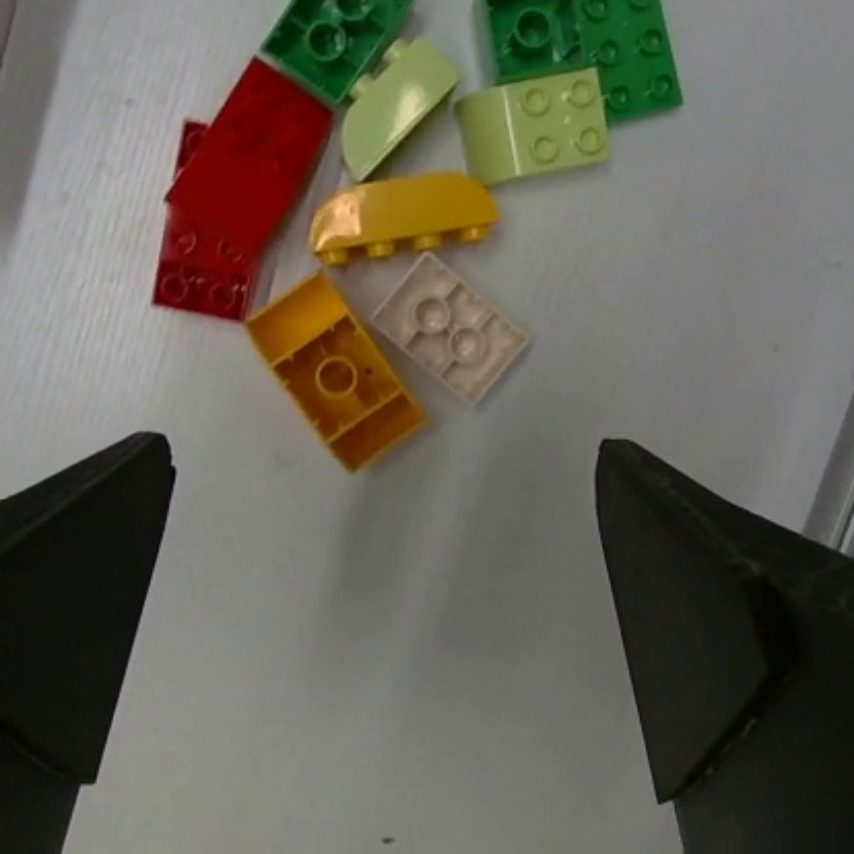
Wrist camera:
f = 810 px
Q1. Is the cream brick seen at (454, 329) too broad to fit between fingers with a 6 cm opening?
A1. nope

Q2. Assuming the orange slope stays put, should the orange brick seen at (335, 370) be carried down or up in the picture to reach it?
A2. up

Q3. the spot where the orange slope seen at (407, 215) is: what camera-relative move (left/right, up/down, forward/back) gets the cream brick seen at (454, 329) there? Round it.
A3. 2 cm to the left, 4 cm up, 1 cm back

